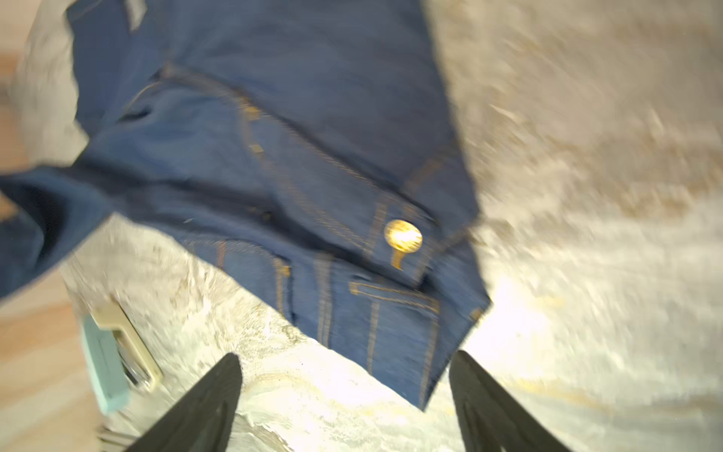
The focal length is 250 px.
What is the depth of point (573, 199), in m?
0.149
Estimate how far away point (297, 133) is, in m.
0.206
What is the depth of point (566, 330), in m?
0.156
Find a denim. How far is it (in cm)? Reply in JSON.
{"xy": [262, 116], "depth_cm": 21.8}
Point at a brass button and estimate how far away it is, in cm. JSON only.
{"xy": [403, 236], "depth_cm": 18.0}
